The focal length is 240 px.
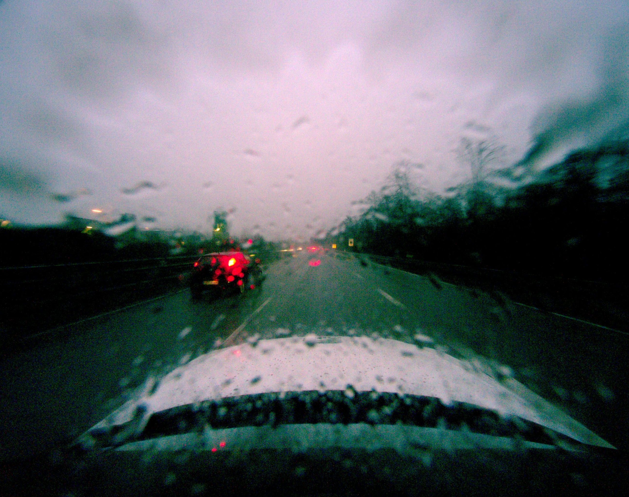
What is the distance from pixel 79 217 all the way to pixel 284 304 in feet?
93.8

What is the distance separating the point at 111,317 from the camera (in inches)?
204

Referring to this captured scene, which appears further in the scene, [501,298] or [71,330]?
[501,298]

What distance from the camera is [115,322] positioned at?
4902 millimetres

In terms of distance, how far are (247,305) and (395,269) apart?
13.5 meters

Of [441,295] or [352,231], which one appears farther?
[352,231]

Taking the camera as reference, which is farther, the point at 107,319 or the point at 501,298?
the point at 501,298

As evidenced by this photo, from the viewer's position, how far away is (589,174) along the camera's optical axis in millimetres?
30904

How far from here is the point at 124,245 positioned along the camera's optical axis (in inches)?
986

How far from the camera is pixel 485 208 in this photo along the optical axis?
14.4 m

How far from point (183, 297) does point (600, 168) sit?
1862 inches

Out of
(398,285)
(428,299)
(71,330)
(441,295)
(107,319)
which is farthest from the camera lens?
(398,285)

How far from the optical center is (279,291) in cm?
843

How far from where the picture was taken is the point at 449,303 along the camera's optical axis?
641 centimetres

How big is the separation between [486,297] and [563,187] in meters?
38.7

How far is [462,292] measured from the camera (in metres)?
8.22

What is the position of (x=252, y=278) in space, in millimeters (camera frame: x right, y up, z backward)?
(-2630, -1239, -9285)

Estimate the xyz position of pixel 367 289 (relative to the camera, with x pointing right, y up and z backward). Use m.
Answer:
(1.74, -1.51, -8.49)

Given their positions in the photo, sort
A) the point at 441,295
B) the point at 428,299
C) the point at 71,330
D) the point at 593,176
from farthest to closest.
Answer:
the point at 593,176, the point at 441,295, the point at 428,299, the point at 71,330

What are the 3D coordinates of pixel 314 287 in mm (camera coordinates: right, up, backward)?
(-184, -1558, -9202)

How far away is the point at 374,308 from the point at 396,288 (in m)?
2.99

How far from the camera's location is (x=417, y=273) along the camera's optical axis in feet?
47.3

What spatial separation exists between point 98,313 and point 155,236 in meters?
28.6
